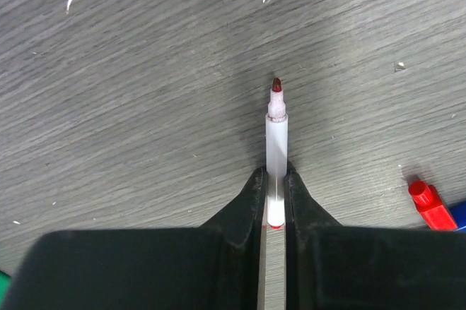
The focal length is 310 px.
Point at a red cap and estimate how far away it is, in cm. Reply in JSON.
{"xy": [433, 210], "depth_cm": 14.5}
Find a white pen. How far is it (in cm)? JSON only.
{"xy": [276, 117], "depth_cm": 11.9}
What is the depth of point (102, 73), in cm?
11.6
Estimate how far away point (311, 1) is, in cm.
9.8
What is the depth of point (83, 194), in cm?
16.2
